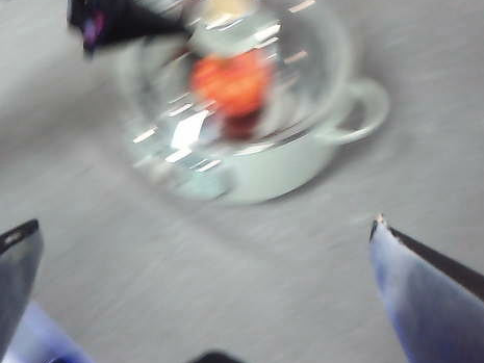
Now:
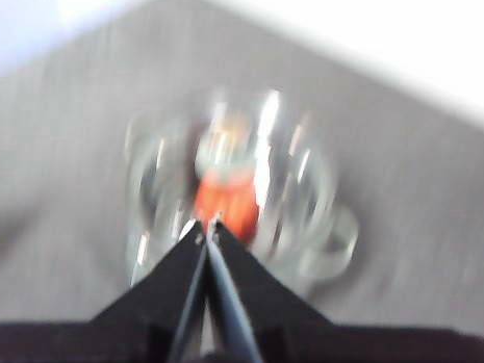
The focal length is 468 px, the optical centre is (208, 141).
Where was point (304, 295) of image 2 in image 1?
[321, 169]
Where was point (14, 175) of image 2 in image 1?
out of view
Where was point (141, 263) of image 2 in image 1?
[146, 157]
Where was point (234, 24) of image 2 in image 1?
out of view
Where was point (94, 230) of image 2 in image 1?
[90, 125]
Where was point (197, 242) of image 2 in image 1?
on the gripper
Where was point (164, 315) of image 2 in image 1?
on the gripper
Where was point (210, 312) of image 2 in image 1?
on the gripper
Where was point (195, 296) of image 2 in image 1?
on the gripper
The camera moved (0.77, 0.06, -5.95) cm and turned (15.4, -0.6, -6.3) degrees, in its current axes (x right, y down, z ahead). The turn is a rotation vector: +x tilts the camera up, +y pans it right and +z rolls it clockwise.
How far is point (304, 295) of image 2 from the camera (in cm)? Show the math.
Same point in image 1: (321, 169)
Lens distortion: small
Without the rotation = (321, 169) rotated by (-15.4, 0.6, 6.3) degrees = (322, 314)
Disparity in y = 314 − 295 = 19 px
Pixels from centre = 314 − 141 = 173 px
Depth = (focal length × move down − pixels from centre × move ahead) / disparity = (468 × 0.06 − 173 × (-5.95)) / 19 = (28.08 − (-1029.35)) / 19 = 1057.43 / 19 = 55.7 cm
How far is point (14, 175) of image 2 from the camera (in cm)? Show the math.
Same point in image 1: out of view, so can't triangulate
Estimated depth ≈ 72.4 cm
